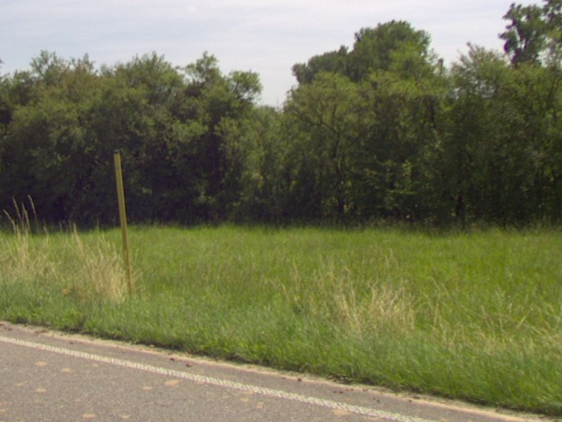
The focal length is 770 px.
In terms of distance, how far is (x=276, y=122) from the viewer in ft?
91.1

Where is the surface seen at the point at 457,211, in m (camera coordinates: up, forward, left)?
(0.03, 26.44, -5.41)

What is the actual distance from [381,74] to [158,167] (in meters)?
8.30

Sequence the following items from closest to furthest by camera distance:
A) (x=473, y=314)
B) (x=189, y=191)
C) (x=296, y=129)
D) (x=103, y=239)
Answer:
(x=473, y=314), (x=103, y=239), (x=189, y=191), (x=296, y=129)

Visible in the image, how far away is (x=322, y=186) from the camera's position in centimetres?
2635

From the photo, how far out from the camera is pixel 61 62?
2781 cm

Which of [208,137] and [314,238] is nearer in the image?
[314,238]

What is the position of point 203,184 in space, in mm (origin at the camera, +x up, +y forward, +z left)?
(915, 27019, 2748)

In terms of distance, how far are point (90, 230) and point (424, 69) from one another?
41.4ft

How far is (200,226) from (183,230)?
122 centimetres

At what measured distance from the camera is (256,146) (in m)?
28.2

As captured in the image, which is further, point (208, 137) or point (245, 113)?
point (245, 113)

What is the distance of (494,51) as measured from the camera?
2533cm

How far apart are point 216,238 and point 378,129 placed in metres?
6.61

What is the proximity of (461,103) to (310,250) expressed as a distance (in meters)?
7.58

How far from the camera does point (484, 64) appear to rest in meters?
23.8

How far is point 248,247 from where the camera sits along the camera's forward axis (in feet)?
65.4

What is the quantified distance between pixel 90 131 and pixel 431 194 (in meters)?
11.0

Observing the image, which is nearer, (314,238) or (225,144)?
(314,238)

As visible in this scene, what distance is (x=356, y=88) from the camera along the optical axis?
1105 inches

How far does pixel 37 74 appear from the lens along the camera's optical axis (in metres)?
27.5

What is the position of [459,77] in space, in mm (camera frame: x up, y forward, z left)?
(4013, 25211, -5310)

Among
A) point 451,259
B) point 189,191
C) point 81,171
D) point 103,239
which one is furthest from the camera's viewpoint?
point 189,191
